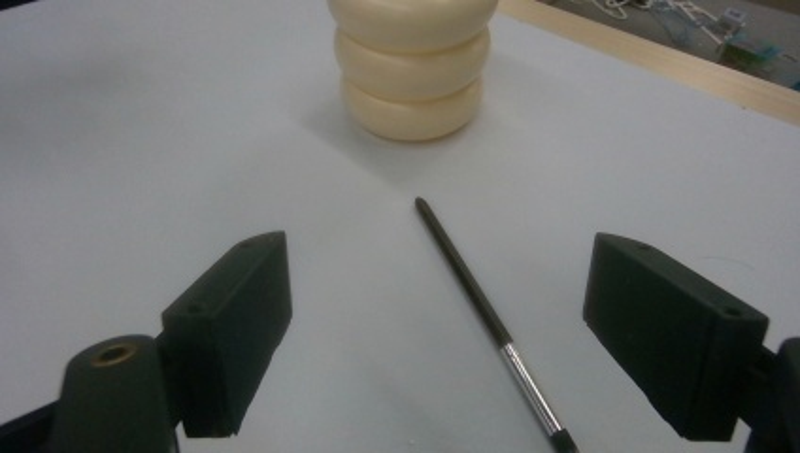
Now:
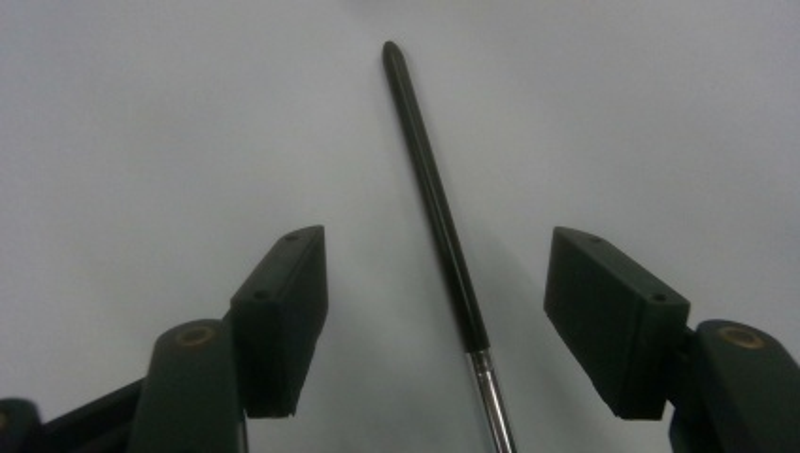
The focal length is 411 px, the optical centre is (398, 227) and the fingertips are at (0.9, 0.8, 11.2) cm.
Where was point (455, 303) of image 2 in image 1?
[473, 302]
